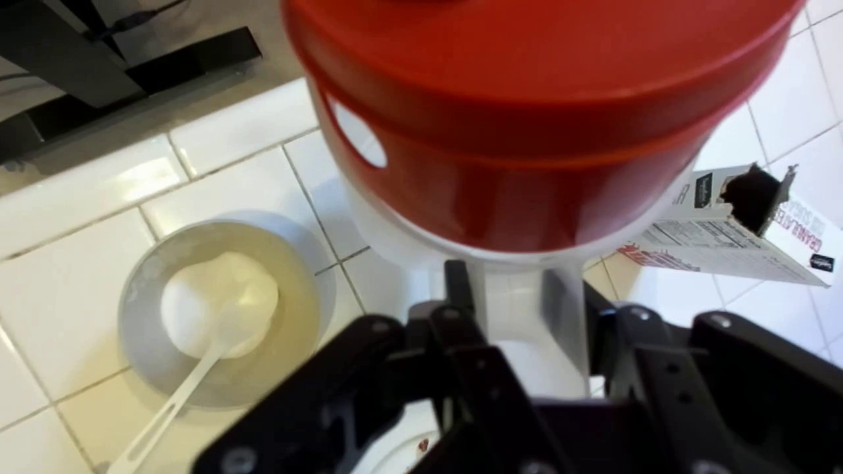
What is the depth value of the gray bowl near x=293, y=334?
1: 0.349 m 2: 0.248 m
1

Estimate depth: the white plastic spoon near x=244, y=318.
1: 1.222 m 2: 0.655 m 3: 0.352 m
3

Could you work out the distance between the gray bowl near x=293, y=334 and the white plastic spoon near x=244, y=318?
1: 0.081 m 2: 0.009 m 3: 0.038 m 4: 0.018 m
3

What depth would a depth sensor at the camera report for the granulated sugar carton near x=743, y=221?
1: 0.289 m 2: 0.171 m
1

